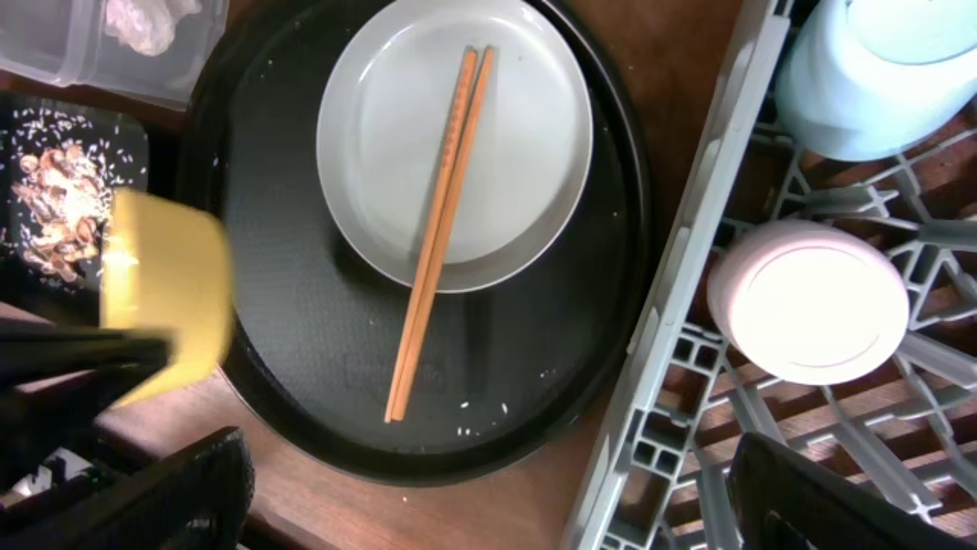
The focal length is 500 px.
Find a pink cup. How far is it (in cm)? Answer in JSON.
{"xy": [794, 312], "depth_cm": 18.1}
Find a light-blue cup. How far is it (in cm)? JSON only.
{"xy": [884, 61], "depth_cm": 16.5}
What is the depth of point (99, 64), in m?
0.310
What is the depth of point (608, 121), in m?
0.287
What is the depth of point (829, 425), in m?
0.267
